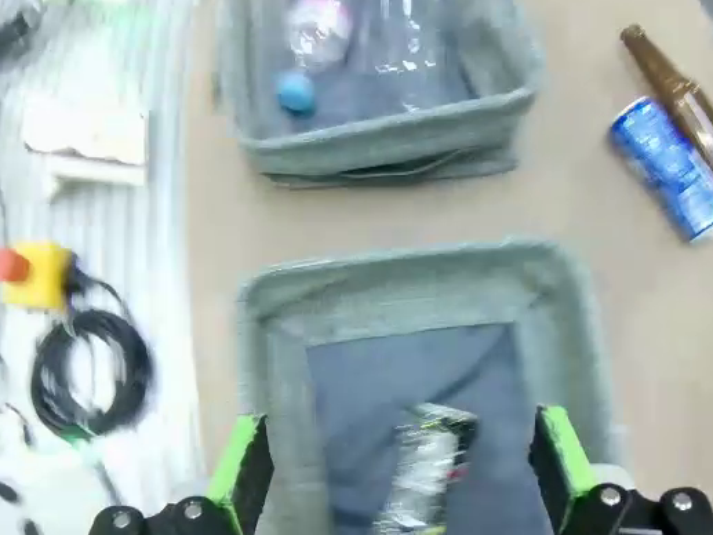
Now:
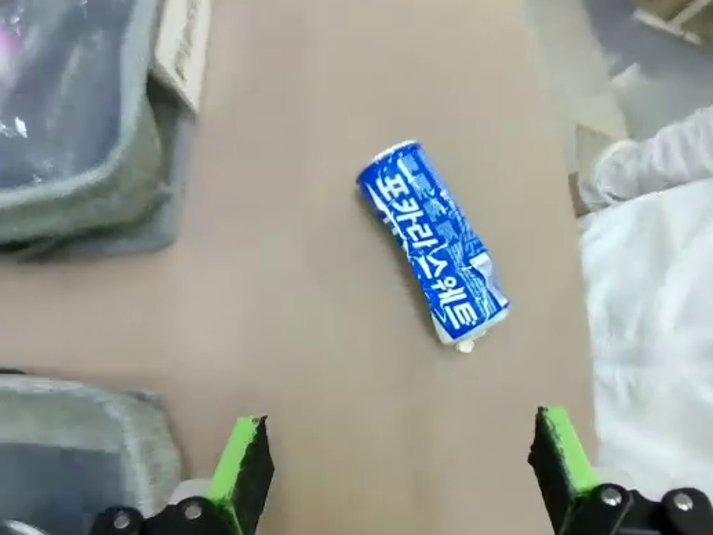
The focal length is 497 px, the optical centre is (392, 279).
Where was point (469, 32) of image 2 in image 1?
[663, 9]
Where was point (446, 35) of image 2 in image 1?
[650, 12]
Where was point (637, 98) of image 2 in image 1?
out of view
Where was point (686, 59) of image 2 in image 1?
out of view
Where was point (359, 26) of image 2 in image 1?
[593, 9]
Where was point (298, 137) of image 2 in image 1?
[583, 88]
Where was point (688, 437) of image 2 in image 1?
out of view
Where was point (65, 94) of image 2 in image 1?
[418, 54]
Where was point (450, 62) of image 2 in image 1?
[659, 32]
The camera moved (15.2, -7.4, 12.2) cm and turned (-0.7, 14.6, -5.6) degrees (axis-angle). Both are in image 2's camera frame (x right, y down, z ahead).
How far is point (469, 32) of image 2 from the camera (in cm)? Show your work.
In image 1: (663, 9)
Lens distortion: too large to triangulate
Estimated depth: about 40.4 cm
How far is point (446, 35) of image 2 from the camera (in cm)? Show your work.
In image 1: (650, 12)
Lens distortion: too large to triangulate
Estimated depth: about 39.6 cm
